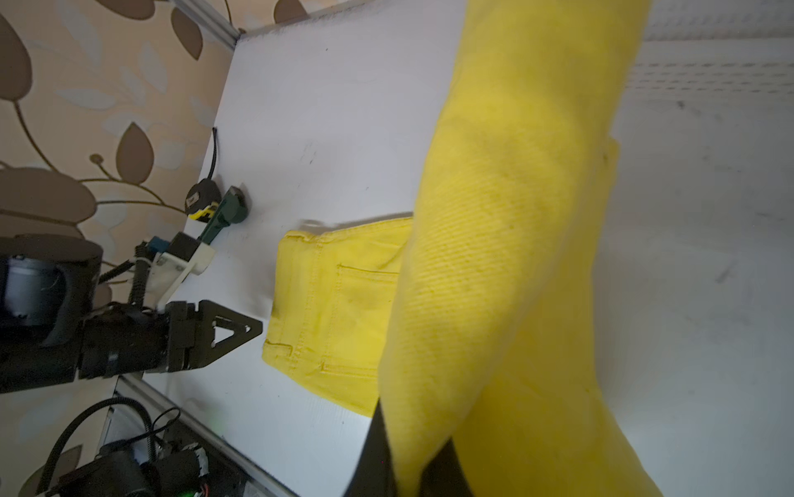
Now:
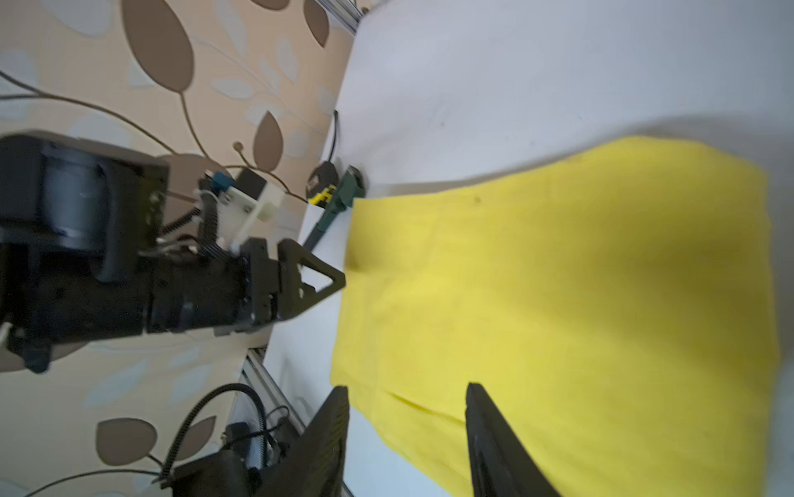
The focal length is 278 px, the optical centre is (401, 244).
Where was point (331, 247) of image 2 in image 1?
[217, 263]
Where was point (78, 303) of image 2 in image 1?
moved
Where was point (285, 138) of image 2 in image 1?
[156, 150]
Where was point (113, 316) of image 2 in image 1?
moved
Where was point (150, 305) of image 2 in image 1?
moved
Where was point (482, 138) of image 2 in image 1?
[335, 180]
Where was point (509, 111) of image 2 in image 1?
[352, 164]
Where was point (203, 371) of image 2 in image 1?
[64, 399]
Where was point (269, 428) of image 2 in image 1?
[156, 429]
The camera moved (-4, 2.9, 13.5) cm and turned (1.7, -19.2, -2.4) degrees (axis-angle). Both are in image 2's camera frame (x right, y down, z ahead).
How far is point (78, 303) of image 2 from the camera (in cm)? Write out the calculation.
Match in image 1: it moved, so can't triangulate
Depth: about 17.3 cm
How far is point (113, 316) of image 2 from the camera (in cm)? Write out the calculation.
Match in image 1: it moved, so can't triangulate
Depth: about 18.6 cm
